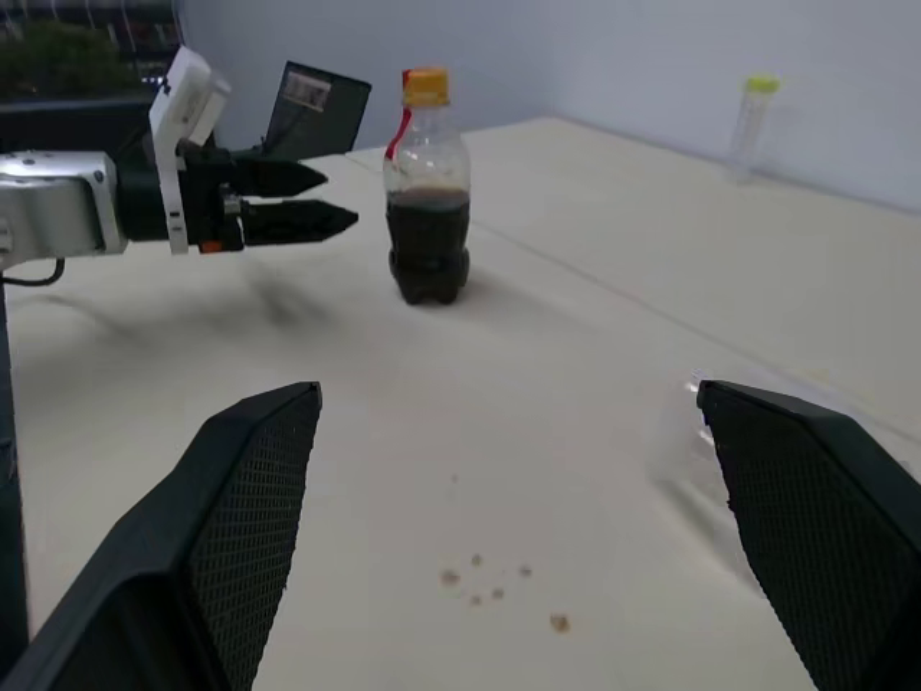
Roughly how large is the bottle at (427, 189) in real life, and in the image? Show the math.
Physical size ≈ 15.2 cm
Edge pixels: (427, 68), (427, 298)
Size in the image = 298 - 68 = 230 px
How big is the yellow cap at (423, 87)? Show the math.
Physical size ≈ 2.9 cm
Edge pixels: (403, 87), (448, 87)
Size in the image = 448 - 403 = 45 px
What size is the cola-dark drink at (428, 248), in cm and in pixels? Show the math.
Physical size ≈ 7.7 cm
Edge pixels: (428, 187), (428, 298)
Size in the image = 298 - 187 = 111 px
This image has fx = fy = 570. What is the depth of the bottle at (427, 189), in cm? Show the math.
Distance = focal length · physical size / size in the image = 570 · 15.2 / 230 = 37.7 cm
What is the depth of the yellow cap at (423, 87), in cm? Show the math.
Distance = focal length · physical size / size in the image = 570 · 2.9 / 45 = 36.7 cm
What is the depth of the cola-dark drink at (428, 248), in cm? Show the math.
Distance = focal length · physical size / size in the image = 570 · 7.7 / 111 = 39.5 cm
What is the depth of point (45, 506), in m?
0.260
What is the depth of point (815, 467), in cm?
7.2
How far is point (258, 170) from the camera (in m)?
0.373
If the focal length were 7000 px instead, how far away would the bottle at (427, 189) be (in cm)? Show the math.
Distance = focal length · physical size / size in the image = 7000 · 15.2 / 230 = 462.6 cm
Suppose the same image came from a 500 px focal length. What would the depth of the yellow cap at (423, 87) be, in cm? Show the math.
Distance = focal length · physical size / size in the image = 500 · 2.9 / 45 = 32.2 cm
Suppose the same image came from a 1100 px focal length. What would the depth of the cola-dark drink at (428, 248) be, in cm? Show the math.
Distance = focal length · physical size / size in the image = 1100 · 7.7 / 111 = 76.3 cm
